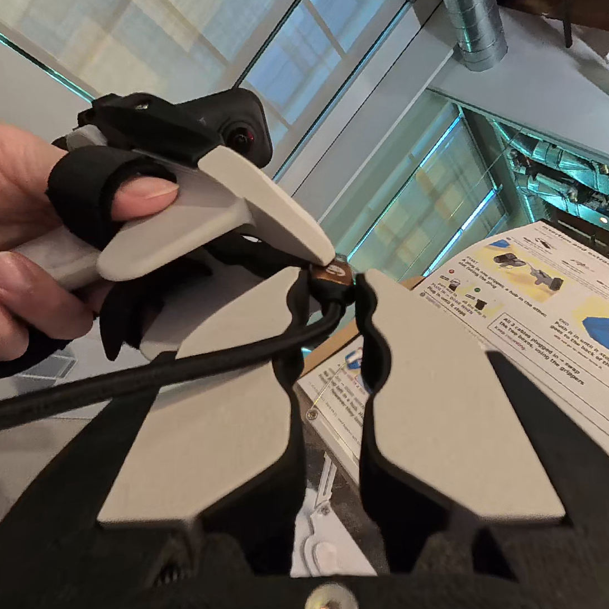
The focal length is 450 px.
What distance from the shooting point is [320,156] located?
12.204 feet

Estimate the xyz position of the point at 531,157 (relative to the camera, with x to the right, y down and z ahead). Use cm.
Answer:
(203.8, -130.5, 380.8)

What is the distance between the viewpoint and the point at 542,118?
283.9cm

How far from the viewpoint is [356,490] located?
0.429 metres

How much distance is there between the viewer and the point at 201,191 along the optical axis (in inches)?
6.00

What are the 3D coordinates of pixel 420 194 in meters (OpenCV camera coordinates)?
(1.319, -1.215, 4.859)

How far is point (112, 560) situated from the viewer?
0.203 ft

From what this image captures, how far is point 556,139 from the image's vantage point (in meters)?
2.793

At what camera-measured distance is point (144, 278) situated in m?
0.183

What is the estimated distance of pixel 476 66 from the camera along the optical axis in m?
3.191

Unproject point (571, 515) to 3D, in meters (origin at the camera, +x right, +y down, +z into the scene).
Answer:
(0.038, 0.030, 0.061)

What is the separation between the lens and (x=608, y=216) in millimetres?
3896

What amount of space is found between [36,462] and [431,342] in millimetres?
412
